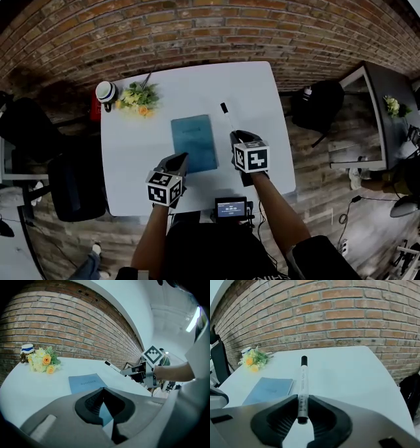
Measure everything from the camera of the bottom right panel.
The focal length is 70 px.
Q1. What depth does the camera see the marker at (302, 383) at, in cm? Reply in plain English.
A1. The marker at (302, 383) has a depth from the camera of 12.7 cm.

Q2. how much behind the spot at pixel (294, 392) is the spot at pixel (343, 331)
[cm] Reply in plain English.
A2. The depth of the spot at pixel (343, 331) exceeds that of the spot at pixel (294, 392) by 22.4 cm.

Q3. In the actual world, the marker at (302, 383) is how far from the white tabletop at (355, 378), in cm? Reply in plain English.
A3. A string stretched from the marker at (302, 383) to the white tabletop at (355, 378) would measure 17.9 cm.

Q4. need distance the spot at pixel (248, 338) to the spot at pixel (331, 366)
[cm] Reply in plain English.
A4. The actual distance between the spot at pixel (248, 338) and the spot at pixel (331, 366) is close to 82.5 cm.

Q5. What's the range from the camera to the spot at pixel (316, 337), in cm? Reply in plain English.
A5. The depth of the spot at pixel (316, 337) is 48.5 cm.

Q6. Between the spot at pixel (294, 392) and the spot at pixel (316, 337), how far is it, in cm? Reply in plain English.
A6. The estimated distance from the spot at pixel (294, 392) to the spot at pixel (316, 337) is 38.8 cm.

Q7. Along the viewing direction, how far away is the spot at pixel (299, 421), in cm? Reply in plain English.
A7. Looking through the camera, the spot at pixel (299, 421) is about 9.7 cm away.

Q8. Find the distance between the white tabletop at (355, 378) and the camera. [cm] Reply in plain English.
A8. The white tabletop at (355, 378) appears at a camera distance of 22.5 cm.

